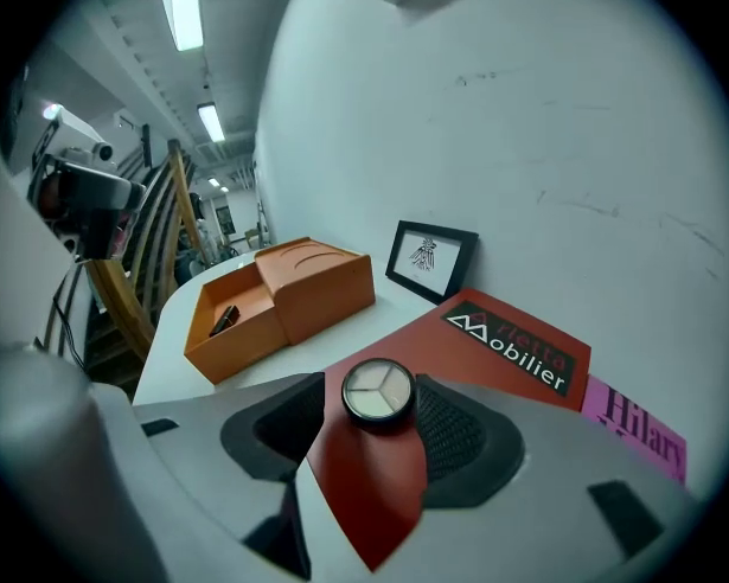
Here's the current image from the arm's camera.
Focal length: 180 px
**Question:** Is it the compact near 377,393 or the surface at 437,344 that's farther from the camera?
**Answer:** the surface at 437,344

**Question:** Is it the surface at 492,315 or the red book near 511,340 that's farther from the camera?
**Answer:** the surface at 492,315

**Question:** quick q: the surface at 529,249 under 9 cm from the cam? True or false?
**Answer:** false

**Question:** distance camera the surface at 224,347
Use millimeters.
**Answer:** 166 mm

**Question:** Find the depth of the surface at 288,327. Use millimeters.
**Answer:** 210 mm

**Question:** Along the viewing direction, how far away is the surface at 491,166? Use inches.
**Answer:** 6.3 in

